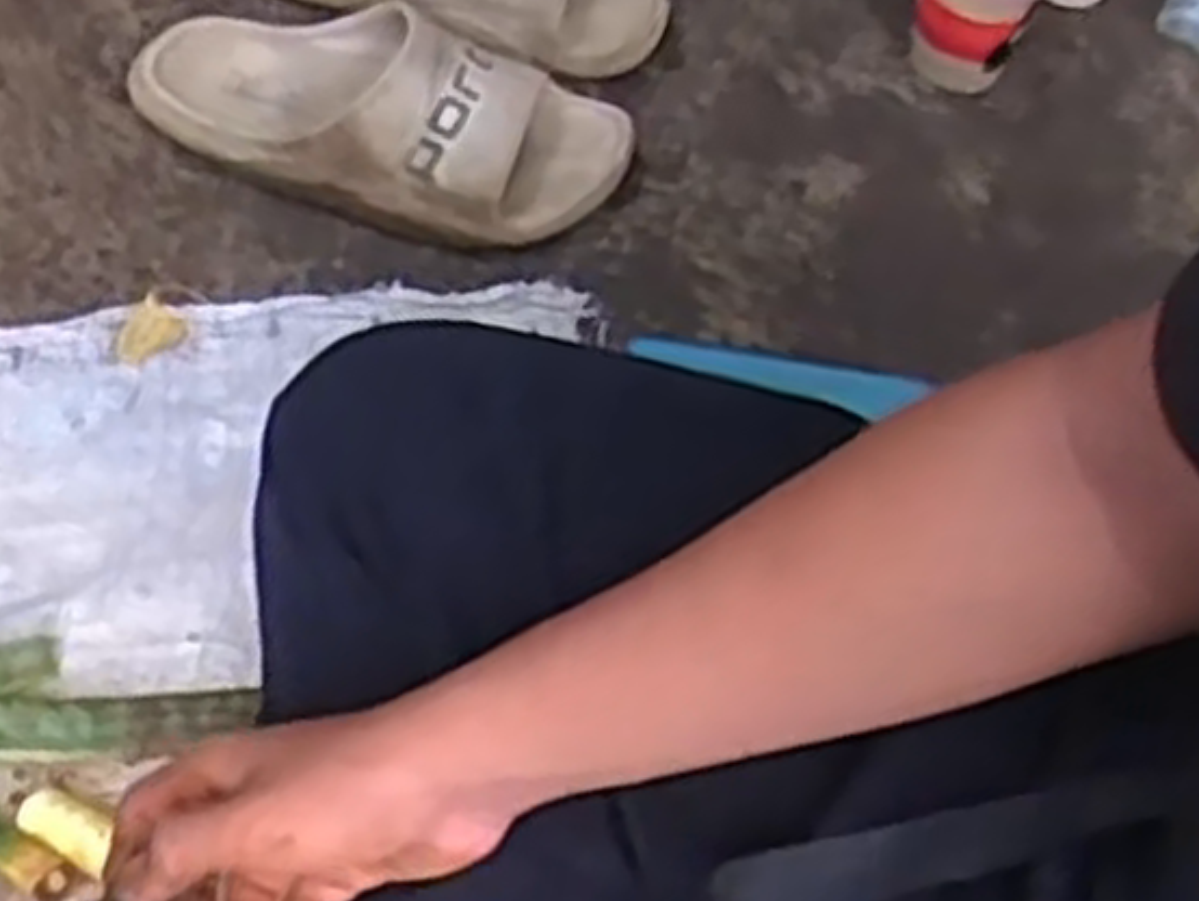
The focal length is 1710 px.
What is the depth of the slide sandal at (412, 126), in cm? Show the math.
Edges: (157, 34), (600, 206)
Real span ≈ 27.1 cm
Apparent span = sqrt((600 - 157)^2 + (206 - 34)^2) = 475 px
Depth = focal length * real span / apparent span = 1710 * 27.1 / 475 = 97.6 cm
